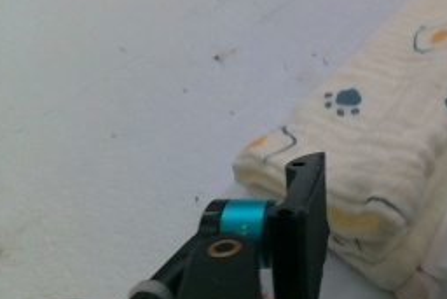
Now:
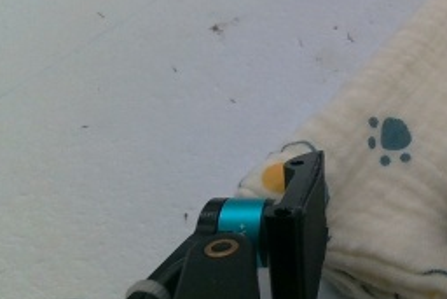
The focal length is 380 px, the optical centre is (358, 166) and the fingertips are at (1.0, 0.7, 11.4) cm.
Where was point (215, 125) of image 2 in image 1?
[219, 131]
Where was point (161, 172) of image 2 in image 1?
[176, 167]
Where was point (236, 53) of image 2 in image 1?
[234, 76]
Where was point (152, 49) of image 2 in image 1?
[166, 75]
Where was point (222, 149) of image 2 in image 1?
[225, 149]
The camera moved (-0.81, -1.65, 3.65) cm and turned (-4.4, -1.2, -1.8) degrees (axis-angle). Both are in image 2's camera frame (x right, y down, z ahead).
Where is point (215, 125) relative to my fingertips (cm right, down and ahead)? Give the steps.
Same point in image 1: (219, 131)
Lens distortion: small
Without the rotation = (219, 131) rotated by (4.4, 1.2, 1.8) degrees = (228, 97)
Parallax in y = 97 - 125 = -28 px
Pixels from centre = 97 - 166 = -69 px
Depth = (focal length · move down - pixels from centre · move ahead) / parallax = (380 · (-1.65) - (-69) · 3.65) / (-28) = (-627 - (-251.85)) / (-28) = -375.15 / (-28) = 13.4 cm
Right of the camera = (x - centre x) · depth / focal length = (215 - 358) · 13.4 / 380 = -5.0 cm
Down from the camera = (y - centre y) · depth / focal length = (125 - 166) · 13.4 / 380 = -1.4 cm
Offset = (right, down, depth) - fingertips = (-5.0, -1.4, 13.4) - (1.0, 0.7, 11.4) = (-6.0, -2.1, 2.0) cm
Between the fingers? no
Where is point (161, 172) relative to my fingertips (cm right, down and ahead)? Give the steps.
Same point in image 1: (176, 167)
Lens distortion: small
Without the rotation = (176, 167) rotated by (4.4, 1.2, 1.8) degrees = (186, 132)
Parallax in y = 132 - 172 = -40 px
Pixels from centre = 132 - 166 = -34 px
Depth = (focal length · move down - pixels from centre · move ahead) / parallax = (380 · (-1.65) - (-34) · 3.65) / (-40) = (-627 - (-124.1)) / (-40) = -502.9 / (-40) = 12.6 cm
Right of the camera = (x - centre x) · depth / focal length = (161 - 358) · 12.6 / 380 = -6.5 cm
Down from the camera = (y - centre y) · depth / focal length = (172 - 166) · 12.6 / 380 = 0.2 cm
Offset = (right, down, depth) - fingertips = (-6.5, 0.2, 12.6) - (1.0, 0.7, 11.4) = (-7.5, -0.5, 1.2) cm
Between the fingers? no
